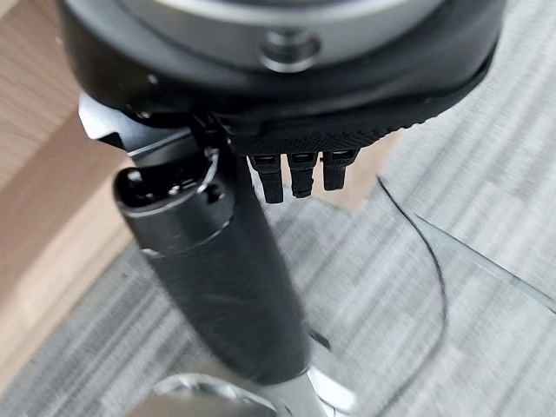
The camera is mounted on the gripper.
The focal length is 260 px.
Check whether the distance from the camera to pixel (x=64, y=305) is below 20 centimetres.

no

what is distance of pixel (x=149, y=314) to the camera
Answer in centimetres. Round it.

About 58 centimetres.

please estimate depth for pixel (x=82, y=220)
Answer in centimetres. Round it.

57 centimetres or so.

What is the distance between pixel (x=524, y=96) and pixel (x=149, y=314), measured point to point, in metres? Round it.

Roughly 0.98 metres.

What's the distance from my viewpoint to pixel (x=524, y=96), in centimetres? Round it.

Somewhere near 60 centimetres.

